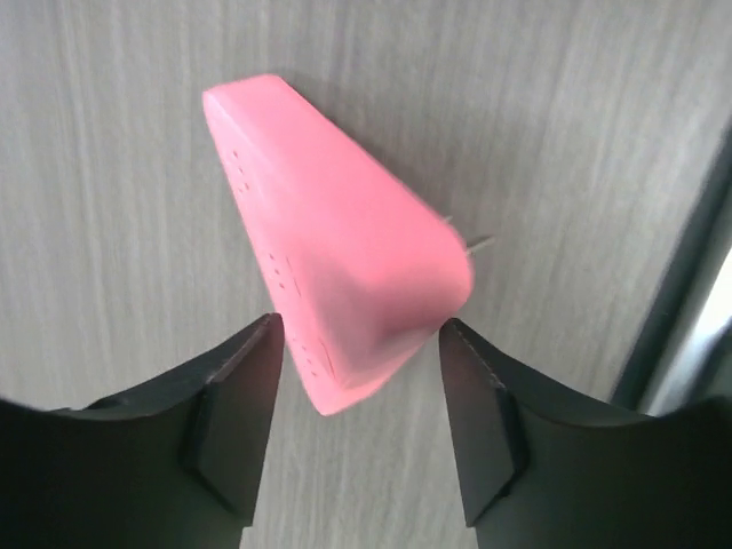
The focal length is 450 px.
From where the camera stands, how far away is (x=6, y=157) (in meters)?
0.260

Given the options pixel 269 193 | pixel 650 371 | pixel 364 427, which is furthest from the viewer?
pixel 364 427

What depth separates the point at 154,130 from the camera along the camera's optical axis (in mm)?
225

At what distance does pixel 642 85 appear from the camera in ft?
0.529

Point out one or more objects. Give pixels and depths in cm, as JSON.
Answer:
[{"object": "pink triangular plastic socket block", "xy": [333, 263], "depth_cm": 13.5}]

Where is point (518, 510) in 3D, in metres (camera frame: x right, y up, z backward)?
(0.025, -0.040, -0.075)

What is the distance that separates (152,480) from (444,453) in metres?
0.203

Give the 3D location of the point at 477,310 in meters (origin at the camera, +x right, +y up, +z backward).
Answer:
(0.051, -0.017, -0.208)

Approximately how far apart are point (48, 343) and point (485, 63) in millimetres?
324

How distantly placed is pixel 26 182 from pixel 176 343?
0.129 metres

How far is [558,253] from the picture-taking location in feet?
0.620

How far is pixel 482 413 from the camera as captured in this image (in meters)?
0.095

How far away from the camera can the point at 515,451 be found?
7.5cm

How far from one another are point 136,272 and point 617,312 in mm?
252

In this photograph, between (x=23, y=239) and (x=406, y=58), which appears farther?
(x=23, y=239)

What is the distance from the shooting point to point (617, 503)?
51 mm

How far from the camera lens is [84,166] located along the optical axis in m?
0.246

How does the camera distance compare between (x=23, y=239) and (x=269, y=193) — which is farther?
(x=23, y=239)
